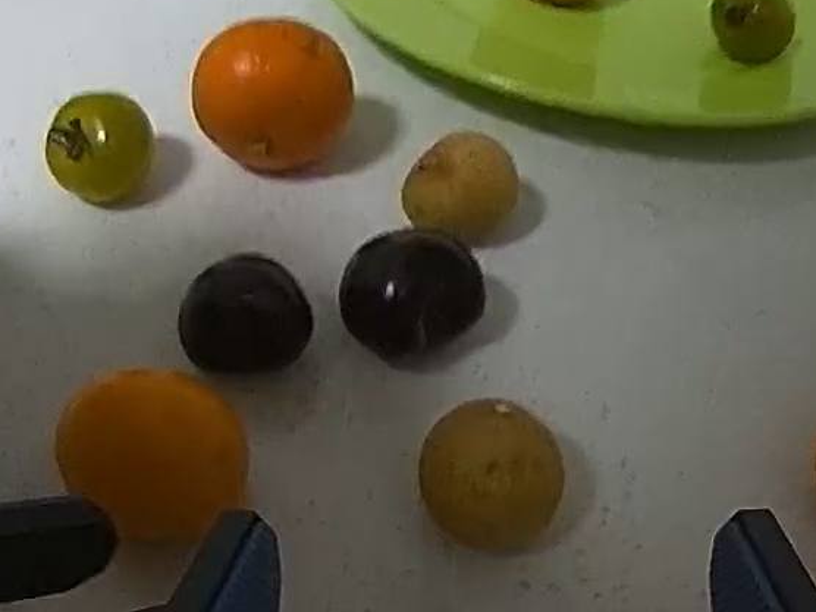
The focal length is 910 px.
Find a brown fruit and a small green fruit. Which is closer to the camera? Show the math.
Brown fruit: at (490, 471), depth ≈ 15.5 cm
Small green fruit: at (750, 19), depth ≈ 27.1 cm
Compare the depths: 15.5 < 27.1
Answer: brown fruit
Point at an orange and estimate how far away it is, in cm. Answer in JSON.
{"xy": [153, 452], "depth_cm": 14.7}
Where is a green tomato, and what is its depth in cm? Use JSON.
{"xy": [102, 148], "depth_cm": 20.7}
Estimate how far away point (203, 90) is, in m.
0.214
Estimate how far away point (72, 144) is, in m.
0.205
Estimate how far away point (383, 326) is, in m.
0.184
